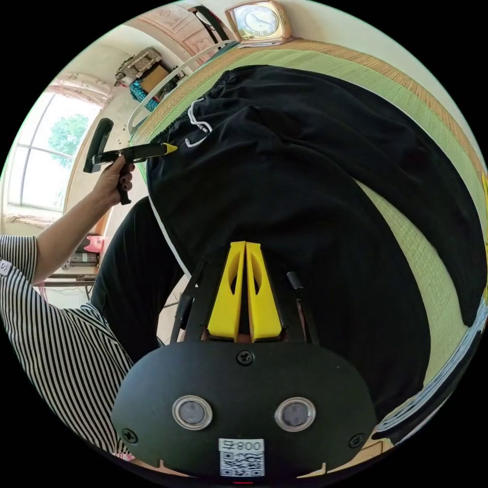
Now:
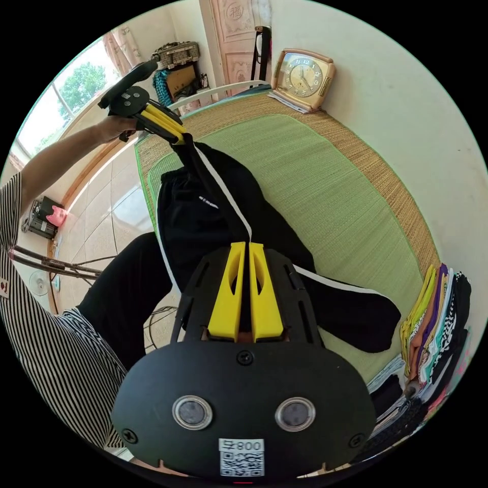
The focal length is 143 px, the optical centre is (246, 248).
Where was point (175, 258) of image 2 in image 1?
[165, 208]
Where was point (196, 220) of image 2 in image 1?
[183, 157]
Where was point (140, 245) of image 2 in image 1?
[134, 213]
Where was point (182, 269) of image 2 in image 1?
[173, 216]
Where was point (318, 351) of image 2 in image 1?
on the gripper
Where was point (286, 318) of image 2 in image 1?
on the gripper
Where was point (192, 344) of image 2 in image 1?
on the gripper
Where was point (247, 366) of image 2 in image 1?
on the gripper
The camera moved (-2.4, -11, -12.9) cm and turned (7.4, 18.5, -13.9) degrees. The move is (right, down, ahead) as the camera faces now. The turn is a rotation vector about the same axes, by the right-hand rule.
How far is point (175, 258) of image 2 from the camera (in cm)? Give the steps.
Match in image 1: (165, 208)
Lens distortion: too large to triangulate
Depth ≈ 31.1 cm
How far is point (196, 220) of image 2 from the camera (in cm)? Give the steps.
Match in image 1: (183, 157)
Lens distortion: too large to triangulate
Depth ≈ 33.3 cm
